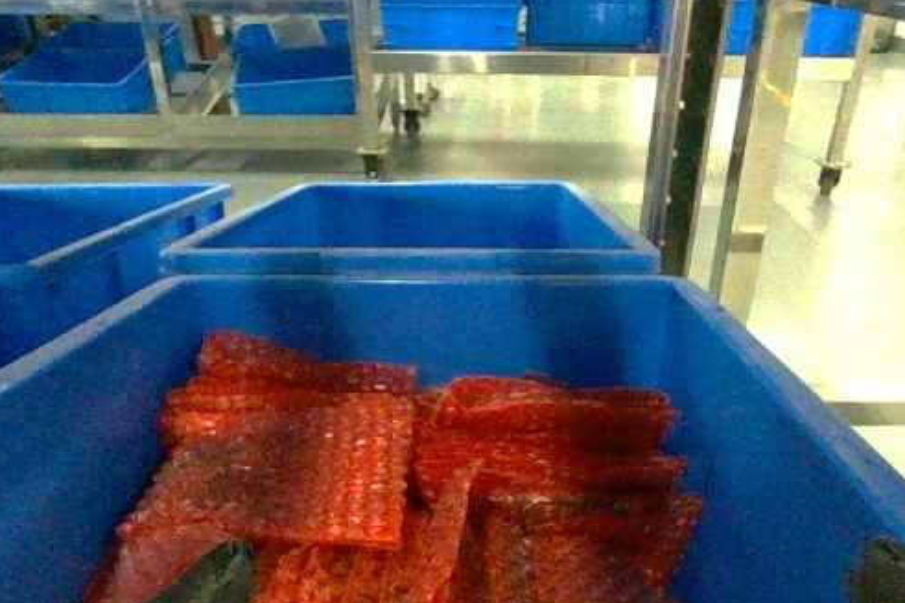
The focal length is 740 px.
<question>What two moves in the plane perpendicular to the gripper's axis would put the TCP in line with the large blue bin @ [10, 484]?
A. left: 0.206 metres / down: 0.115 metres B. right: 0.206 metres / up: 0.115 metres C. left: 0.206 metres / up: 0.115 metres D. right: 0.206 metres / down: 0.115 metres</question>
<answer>A</answer>
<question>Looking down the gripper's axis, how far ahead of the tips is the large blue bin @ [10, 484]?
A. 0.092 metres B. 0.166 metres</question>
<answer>B</answer>
